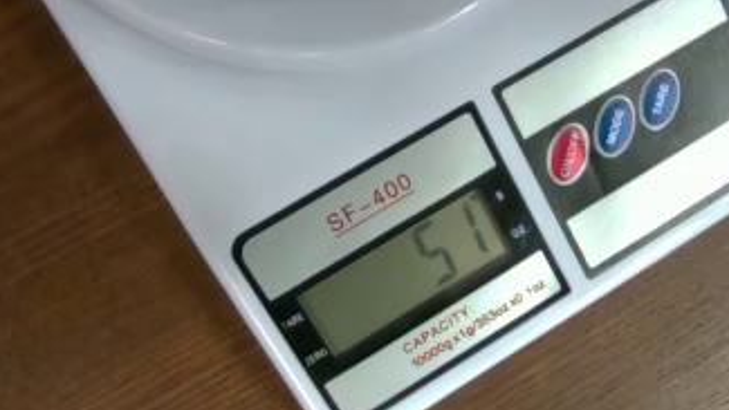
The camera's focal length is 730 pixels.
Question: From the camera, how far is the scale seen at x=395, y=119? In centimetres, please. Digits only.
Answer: 17.6

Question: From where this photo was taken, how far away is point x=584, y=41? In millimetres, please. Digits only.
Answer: 181

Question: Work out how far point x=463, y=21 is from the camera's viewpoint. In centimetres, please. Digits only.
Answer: 17.1

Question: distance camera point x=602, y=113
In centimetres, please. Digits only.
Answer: 18.2

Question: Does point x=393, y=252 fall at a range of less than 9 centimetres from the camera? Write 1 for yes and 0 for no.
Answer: 0

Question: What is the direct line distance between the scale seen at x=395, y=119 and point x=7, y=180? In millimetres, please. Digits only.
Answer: 98

